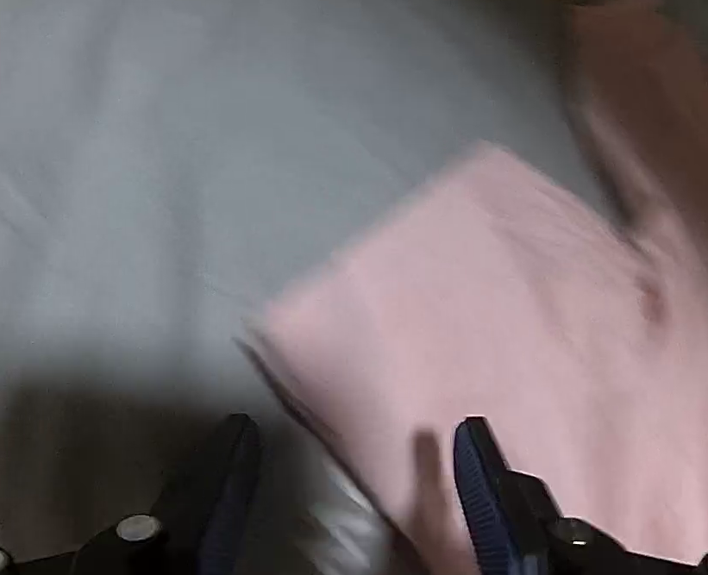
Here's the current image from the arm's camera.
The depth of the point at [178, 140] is 0.143 meters.
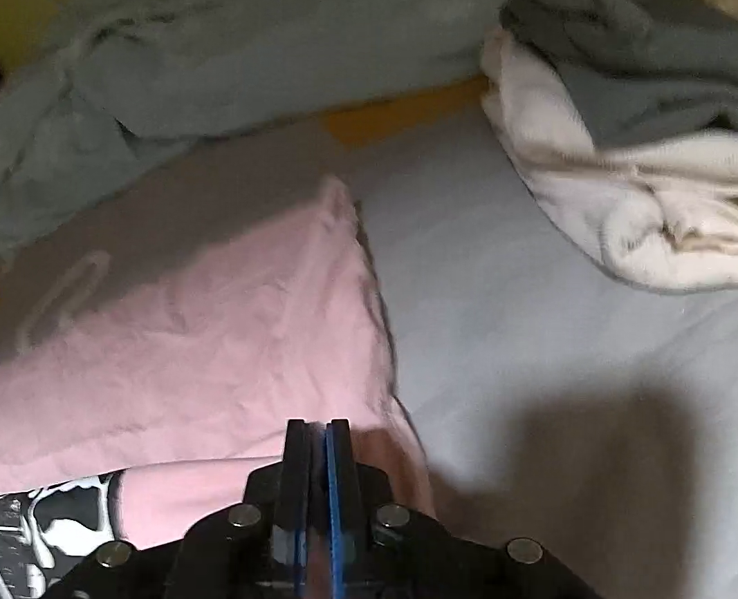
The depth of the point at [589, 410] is 0.135 meters.
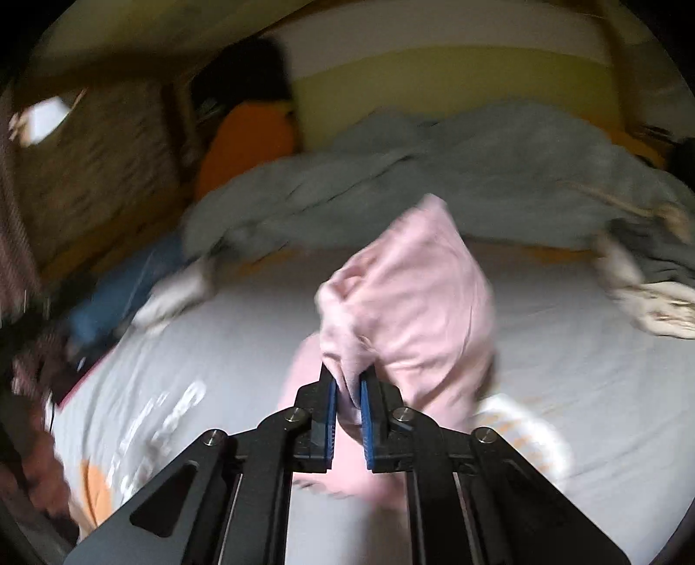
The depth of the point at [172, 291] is 0.433 meters.
